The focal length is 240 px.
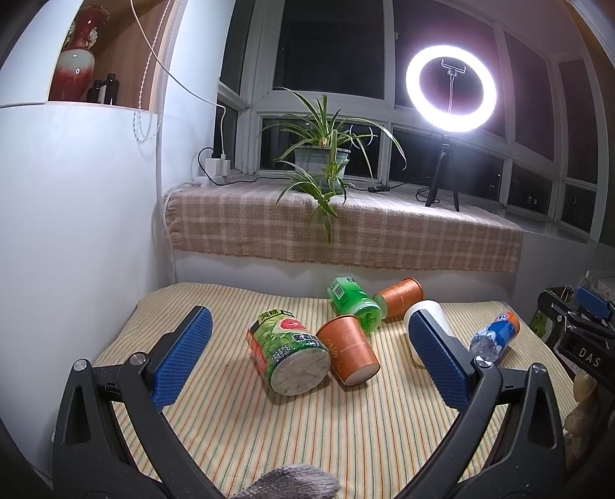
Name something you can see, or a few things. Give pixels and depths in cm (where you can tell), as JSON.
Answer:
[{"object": "striped cloth table", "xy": [238, 434], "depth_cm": 18.9}, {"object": "white wall", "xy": [77, 230]}, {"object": "green-labelled bottle", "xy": [350, 299], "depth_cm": 38.2}]

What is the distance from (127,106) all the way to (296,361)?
54.1 centimetres

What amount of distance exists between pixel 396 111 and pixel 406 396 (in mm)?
1223

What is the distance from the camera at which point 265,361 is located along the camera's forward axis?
9.34 inches

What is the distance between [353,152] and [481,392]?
1.252 metres

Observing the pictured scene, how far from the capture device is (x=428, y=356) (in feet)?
0.267

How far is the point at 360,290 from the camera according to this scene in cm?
40.7

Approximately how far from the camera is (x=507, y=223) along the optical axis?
481 millimetres

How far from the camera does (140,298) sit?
423 mm

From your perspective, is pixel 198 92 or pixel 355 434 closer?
pixel 355 434

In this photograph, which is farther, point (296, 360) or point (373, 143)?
point (373, 143)

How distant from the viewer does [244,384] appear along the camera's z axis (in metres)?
0.261

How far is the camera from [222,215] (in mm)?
476

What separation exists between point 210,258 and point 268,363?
0.349 m

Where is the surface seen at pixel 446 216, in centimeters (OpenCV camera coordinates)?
(30.9, -5.8, 46.1)

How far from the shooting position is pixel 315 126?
54.9 cm

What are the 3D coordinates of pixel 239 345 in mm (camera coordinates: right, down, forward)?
(-106, 159, 331)

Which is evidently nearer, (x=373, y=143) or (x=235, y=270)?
(x=235, y=270)
